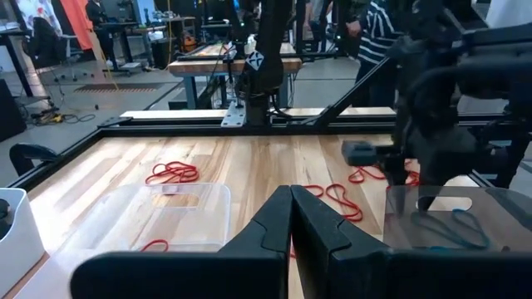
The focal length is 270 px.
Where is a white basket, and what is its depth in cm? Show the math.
Pixel: (21, 243)
Endpoints: (22, 189), (22, 277)
Apparent span = 277 - 189 = 88 px
Real span ≈ 9.5 cm
Distance from the camera = focal length × real span / apparent span = 270 × 9.5 / 88 = 29.1 cm
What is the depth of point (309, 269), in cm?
7.5
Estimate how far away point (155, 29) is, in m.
4.341
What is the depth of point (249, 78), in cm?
55.6
